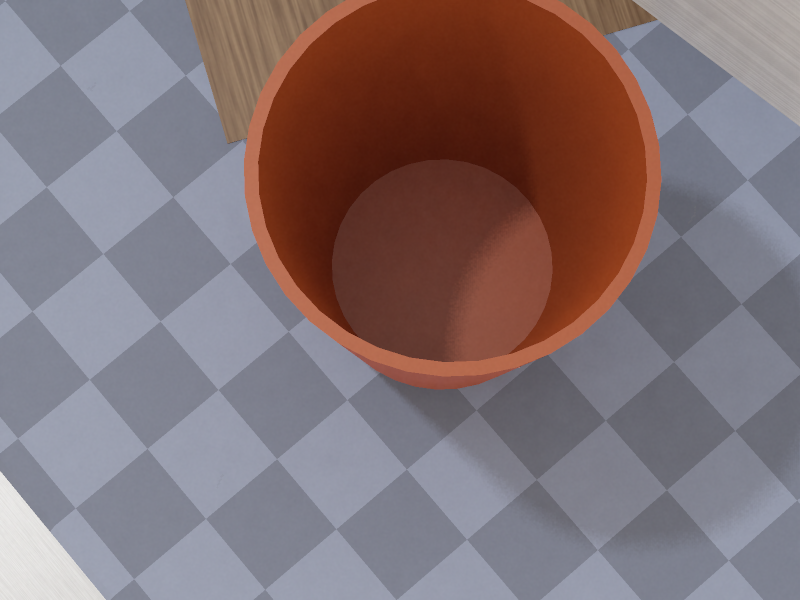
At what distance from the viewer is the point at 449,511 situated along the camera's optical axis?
549 millimetres

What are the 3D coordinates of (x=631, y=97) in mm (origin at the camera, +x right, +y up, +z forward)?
(49, 43, 470)

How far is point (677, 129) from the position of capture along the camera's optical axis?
569 mm

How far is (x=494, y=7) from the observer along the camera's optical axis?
0.482 m

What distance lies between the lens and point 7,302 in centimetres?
55.9

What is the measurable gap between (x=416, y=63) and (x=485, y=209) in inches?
2.48

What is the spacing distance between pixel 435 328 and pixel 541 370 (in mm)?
28

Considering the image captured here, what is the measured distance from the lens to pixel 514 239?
559 mm

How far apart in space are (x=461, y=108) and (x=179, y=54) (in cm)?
8.3

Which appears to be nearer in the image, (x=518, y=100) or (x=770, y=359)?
(x=518, y=100)

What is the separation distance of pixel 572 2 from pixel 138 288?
13.3 centimetres

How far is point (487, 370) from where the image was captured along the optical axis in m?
0.458

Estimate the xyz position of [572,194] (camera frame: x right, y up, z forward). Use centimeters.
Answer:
(4.1, 2.5, 52.9)

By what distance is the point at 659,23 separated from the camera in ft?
1.886

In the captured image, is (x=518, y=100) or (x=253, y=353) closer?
(x=518, y=100)

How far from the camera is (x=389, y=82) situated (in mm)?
514

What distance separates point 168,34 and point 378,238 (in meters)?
0.077

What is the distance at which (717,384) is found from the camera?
0.556 m

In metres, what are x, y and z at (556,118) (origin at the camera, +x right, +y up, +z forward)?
(0.036, 0.042, 0.513)

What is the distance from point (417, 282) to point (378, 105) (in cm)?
5.4
